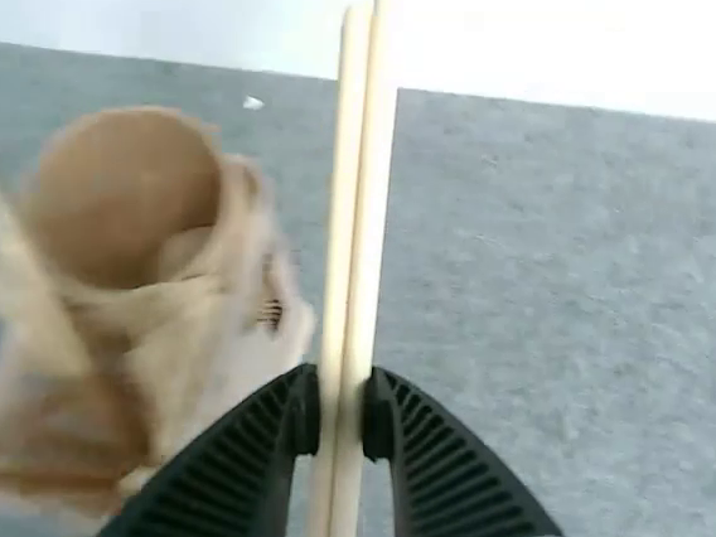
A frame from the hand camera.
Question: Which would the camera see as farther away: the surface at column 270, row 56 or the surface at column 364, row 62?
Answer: the surface at column 270, row 56

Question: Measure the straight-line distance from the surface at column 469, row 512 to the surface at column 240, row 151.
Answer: 374 mm

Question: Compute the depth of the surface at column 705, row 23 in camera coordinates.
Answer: 347 mm

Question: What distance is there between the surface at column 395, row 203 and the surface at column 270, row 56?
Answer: 154 mm

